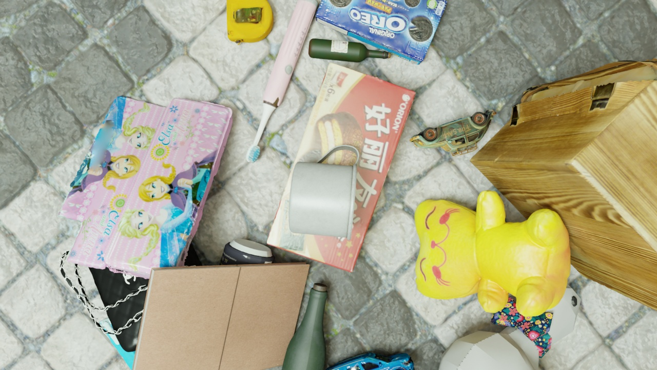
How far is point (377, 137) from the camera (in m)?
0.564
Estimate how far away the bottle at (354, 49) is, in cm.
60.6
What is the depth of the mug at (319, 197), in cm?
52.9
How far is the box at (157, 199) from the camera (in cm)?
55.5
